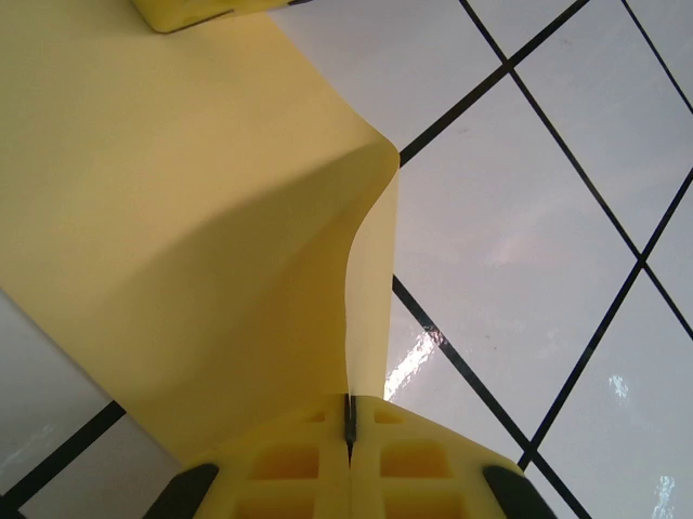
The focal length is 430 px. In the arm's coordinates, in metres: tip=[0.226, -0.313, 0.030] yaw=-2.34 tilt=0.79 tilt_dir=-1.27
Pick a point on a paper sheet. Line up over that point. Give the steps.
Paper sheet: at (191, 183)
Where the gripper would land: (314, 407)
Error right in the image ≈ -0.035 m
Error up in the image ≈ 0.056 m
Image right, in the arm's axes = (cos(yaw), sin(yaw)) = (cos(-2.34), sin(-2.34)) = (-0.696, -0.718)
Image up, in the arm's axes = (-sin(yaw), cos(yaw)) = (0.718, -0.696)
Move = error right × image right + error up × image up = -0.035 × (-0.696, -0.718) + 0.056 × (0.718, -0.696) = (0.065, -0.014) m
Target = tip + move = (0.226, -0.313) + (0.065, -0.014) = (0.291, -0.327) m
Length of the move = √(0.065² + (-0.014)²) = 0.066 m
Lined up before moving (within 0.02 m)? 0.066 ≥ 0.02, so no
